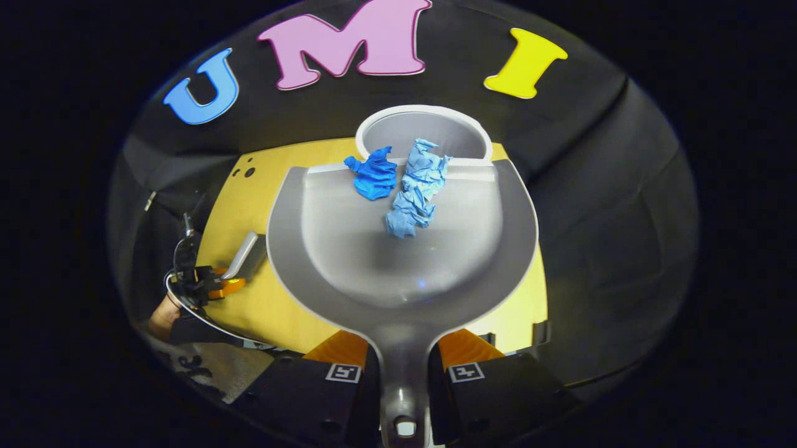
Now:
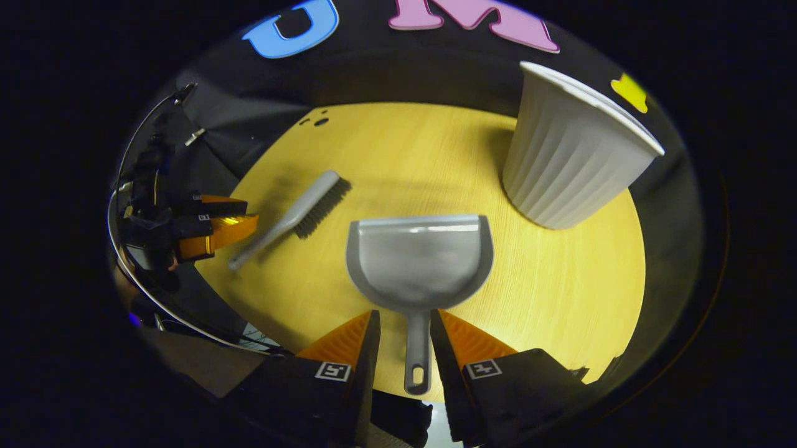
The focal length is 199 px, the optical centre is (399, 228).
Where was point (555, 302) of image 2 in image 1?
hidden
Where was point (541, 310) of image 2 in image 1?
hidden
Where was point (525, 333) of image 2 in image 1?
hidden
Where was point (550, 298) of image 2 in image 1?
hidden
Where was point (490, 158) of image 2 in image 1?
hidden
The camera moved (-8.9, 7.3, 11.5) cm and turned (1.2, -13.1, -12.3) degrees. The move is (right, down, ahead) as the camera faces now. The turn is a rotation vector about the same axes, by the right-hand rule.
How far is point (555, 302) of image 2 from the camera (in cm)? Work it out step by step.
Match in image 1: hidden, so can't triangulate
Depth by eye ≈ 20.2 cm
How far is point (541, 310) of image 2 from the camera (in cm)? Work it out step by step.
Match in image 1: hidden, so can't triangulate
Depth by eye ≈ 20.2 cm
